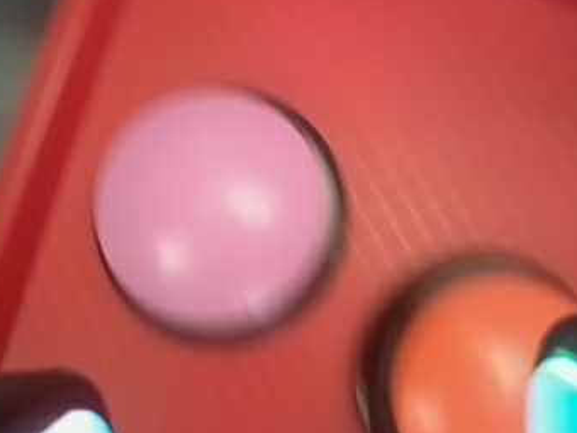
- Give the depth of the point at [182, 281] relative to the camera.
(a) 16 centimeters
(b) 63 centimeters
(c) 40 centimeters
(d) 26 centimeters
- (a) 16 centimeters
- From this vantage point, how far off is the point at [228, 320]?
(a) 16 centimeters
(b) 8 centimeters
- (a) 16 centimeters
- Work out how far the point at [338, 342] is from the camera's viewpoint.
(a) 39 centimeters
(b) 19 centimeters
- (b) 19 centimeters
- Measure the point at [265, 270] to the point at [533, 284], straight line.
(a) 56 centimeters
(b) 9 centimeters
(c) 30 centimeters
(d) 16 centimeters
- (b) 9 centimeters
